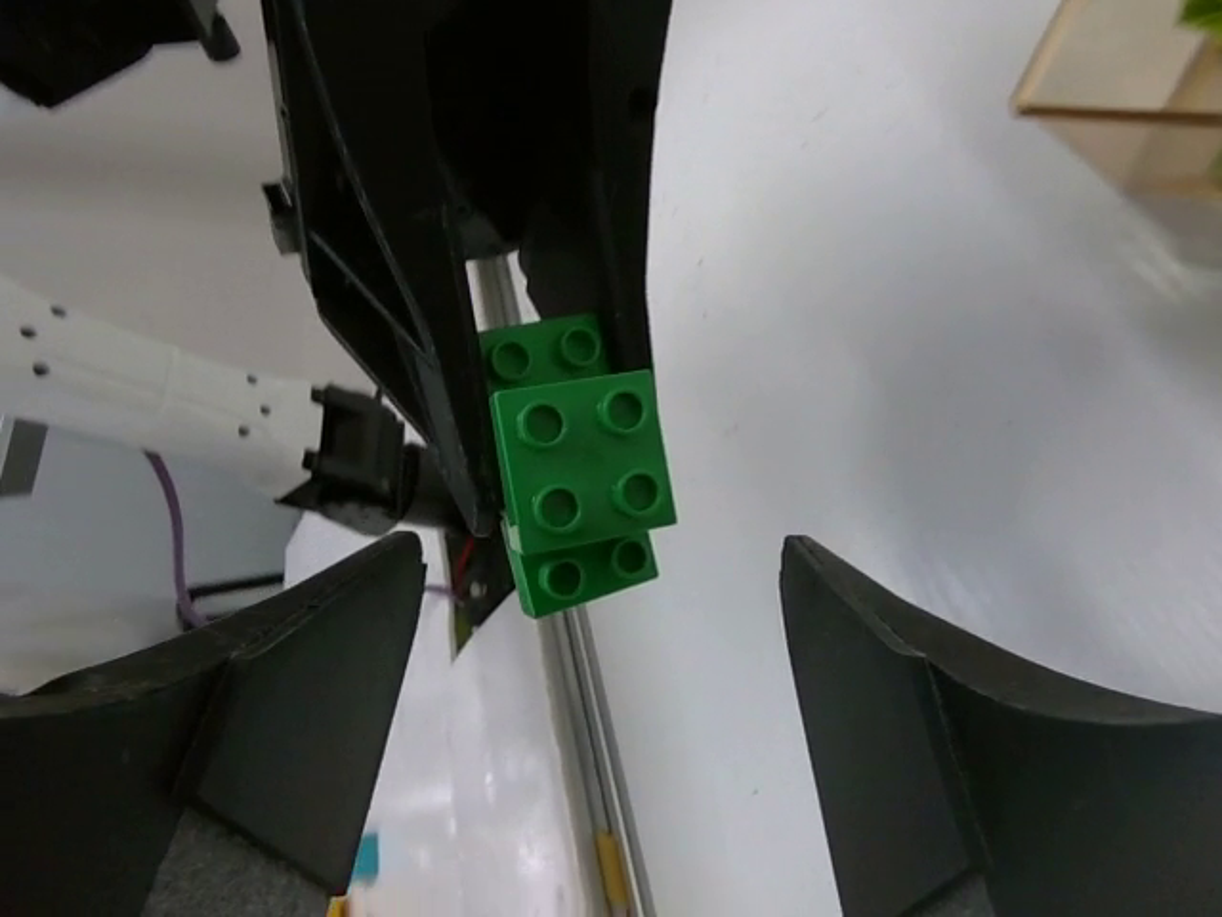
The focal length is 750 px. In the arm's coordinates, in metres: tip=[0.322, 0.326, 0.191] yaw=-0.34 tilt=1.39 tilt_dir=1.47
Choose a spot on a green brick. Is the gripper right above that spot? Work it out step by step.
Green brick: pixel (579, 444)
Where the gripper would land: (598, 549)
Gap right in the picture ≈ 0.005 m (measured parallel to the ground, though from here the point appears left of the landing spot)
Gap up in the picture ≈ 0.018 m
Picture right, in the arm's axes = (cos(yaw), sin(yaw)) = (cos(-0.34), sin(-0.34)) = (0.943, -0.333)
Picture up, in the arm's axes = (-sin(yaw), cos(yaw)) = (0.333, 0.943)
Move = gap right * picture right + gap up * picture up = 0.005 * (0.943, -0.333) + 0.018 * (0.333, 0.943) = (0.011, 0.015) m
New position = tip + move = (0.322, 0.326) + (0.011, 0.015) = (0.333, 0.341) m
Distance to move = sqrt(0.011^2 + 0.015^2) = 0.019 m
Lined up (within 0.02 m)? 0.019 < 0.02, so yes
